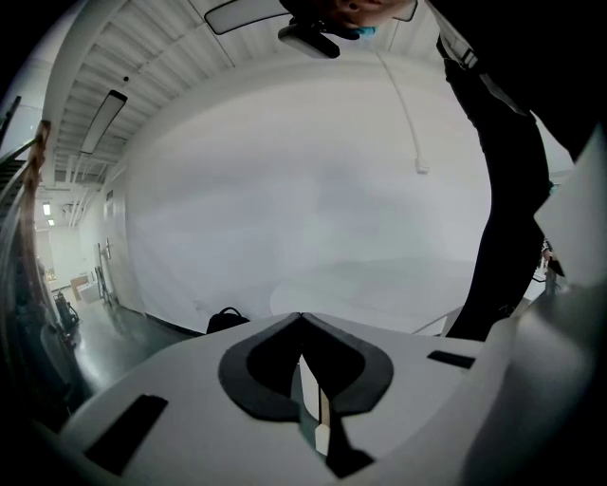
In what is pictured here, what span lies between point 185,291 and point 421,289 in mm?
1814

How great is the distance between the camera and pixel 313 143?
740 mm

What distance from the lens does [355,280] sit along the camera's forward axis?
0.708 meters

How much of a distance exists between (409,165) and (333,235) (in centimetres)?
63.3

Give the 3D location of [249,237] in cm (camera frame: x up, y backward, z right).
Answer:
(3.2, -87.8, -33.4)

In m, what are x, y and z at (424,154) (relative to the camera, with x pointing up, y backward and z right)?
(0.550, -0.644, 0.755)

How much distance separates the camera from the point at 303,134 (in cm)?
74.1

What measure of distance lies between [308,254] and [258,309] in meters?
0.550

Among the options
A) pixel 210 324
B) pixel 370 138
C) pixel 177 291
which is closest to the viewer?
pixel 370 138

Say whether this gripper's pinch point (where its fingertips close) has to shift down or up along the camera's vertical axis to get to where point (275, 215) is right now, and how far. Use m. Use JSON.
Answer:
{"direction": "up", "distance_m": 0.213}

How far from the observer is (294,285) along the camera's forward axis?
2.209ft

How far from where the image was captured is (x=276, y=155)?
2.563ft

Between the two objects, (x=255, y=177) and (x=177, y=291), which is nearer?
(x=255, y=177)

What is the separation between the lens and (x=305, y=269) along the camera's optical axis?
85.0 centimetres

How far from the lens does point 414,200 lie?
69.7cm

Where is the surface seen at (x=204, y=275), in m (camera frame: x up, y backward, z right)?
(-0.260, -0.986, -0.772)

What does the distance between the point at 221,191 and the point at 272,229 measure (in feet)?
1.497

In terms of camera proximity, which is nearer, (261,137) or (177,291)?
(261,137)

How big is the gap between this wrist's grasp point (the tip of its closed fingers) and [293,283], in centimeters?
59.4

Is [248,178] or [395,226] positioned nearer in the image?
[395,226]

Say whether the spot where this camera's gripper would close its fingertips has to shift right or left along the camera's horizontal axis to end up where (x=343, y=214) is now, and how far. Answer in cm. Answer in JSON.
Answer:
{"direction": "right", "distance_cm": 22.2}

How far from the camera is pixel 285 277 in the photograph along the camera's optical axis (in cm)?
87.8

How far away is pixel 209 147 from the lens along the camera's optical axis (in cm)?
83.6

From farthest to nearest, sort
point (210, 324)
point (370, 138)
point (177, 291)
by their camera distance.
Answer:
point (177, 291)
point (210, 324)
point (370, 138)

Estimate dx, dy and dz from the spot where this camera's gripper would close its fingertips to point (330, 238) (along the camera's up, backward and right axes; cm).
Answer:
(7.6, -69.3, 15.1)

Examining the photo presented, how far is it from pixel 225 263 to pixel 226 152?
778mm

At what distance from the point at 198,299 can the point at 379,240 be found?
146.4cm
